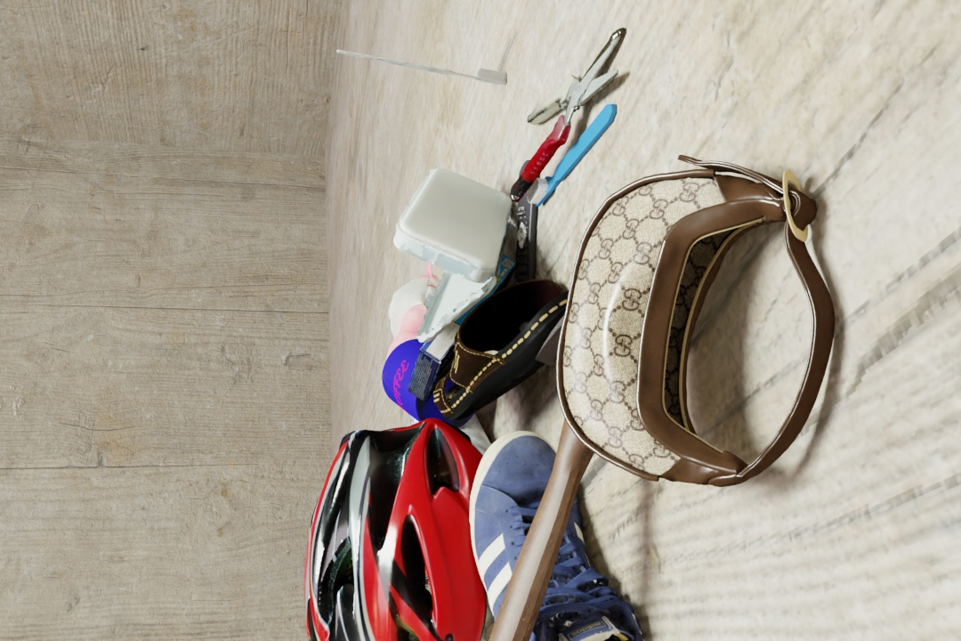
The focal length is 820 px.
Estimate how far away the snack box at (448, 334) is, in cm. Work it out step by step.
Edges: (504, 255), (411, 393)
Real size parallel to the image plane ~ 16.5 cm
Size in the image = sqrt((504 - 411)**2 + (393 - 255)**2) = 166 px
Distance from the camera = focal length * real size / size in the image = 820 * 16.5 / 166 = 81.5 cm
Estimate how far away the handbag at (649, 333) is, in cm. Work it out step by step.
Edges: (695, 159), (695, 484)
Real size parallel to the image plane ~ 16.5 cm
Size in the image = 484 - 159 = 325 px
Distance from the camera = focal length * real size / size in the image = 820 * 16.5 / 325 = 41.6 cm
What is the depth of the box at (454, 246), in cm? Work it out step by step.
Edges: (455, 172), (425, 342)
Real size parallel to the image plane ~ 16.6 cm
Size in the image = sqrt((455 - 425)**2 + (342 - 172)**2) = 173 px
Distance from the camera = focal length * real size / size in the image = 820 * 16.6 / 173 = 78.7 cm
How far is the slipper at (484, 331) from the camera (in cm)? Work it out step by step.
Edges: (433, 403), (564, 289)
Real size parallel to the image plane ~ 15.0 cm
Size in the image = sqrt((564 - 433)**2 + (403 - 289)**2) = 174 px
Distance from the camera = focal length * real size / size in the image = 820 * 15.0 / 174 = 70.7 cm
